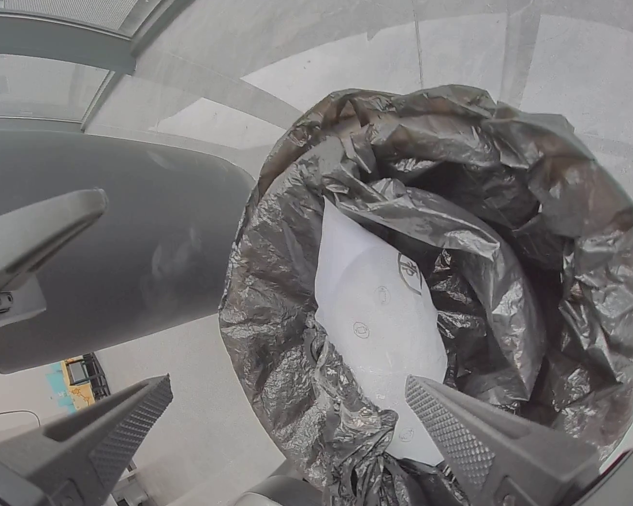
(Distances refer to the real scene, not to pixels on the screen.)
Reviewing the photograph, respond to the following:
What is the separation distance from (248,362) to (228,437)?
0.758 metres

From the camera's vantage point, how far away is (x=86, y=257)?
186 millimetres

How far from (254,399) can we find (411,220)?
0.157 metres

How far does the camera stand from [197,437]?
78.2cm

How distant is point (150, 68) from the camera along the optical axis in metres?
0.712

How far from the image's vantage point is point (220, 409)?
2.150 feet

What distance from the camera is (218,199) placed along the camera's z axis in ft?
1.120

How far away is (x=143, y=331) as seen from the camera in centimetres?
28.7

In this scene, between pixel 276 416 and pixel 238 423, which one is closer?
pixel 276 416

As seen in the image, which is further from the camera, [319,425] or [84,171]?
[84,171]

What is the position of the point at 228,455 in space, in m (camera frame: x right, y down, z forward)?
(-0.279, 0.700, 0.675)

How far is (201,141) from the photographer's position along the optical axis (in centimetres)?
54.5

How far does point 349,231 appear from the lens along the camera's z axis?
4.20 inches

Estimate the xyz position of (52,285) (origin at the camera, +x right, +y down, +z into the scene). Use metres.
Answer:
(-0.252, 0.032, 0.160)

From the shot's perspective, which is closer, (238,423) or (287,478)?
(287,478)

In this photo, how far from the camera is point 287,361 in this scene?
0.167 metres

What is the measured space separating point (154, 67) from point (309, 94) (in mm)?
791

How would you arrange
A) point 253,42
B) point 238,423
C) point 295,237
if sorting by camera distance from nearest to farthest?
point 295,237, point 253,42, point 238,423

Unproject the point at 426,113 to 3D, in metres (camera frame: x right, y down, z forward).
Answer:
(0.047, -0.057, 0.093)

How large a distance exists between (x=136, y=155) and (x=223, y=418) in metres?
0.761

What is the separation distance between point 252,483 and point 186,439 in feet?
1.401

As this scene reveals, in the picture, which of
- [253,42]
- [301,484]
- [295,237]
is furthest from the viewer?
[253,42]

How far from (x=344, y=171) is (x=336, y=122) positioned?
52 mm
